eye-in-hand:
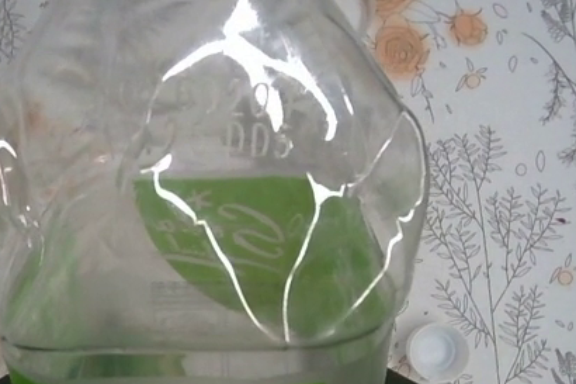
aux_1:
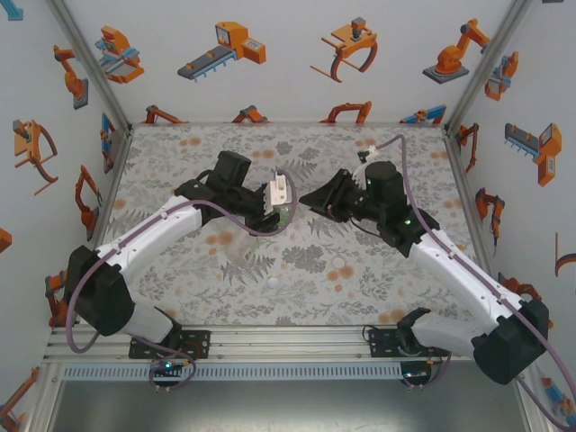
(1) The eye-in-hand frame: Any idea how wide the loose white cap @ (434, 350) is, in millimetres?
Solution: roughly 33mm
